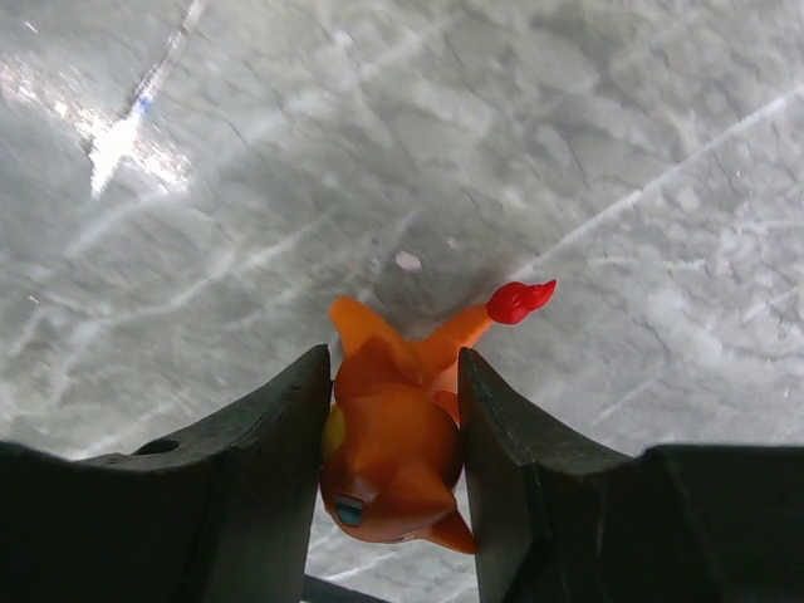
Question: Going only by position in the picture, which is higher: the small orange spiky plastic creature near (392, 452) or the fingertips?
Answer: the fingertips

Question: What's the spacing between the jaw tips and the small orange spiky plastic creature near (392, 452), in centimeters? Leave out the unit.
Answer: 3.7

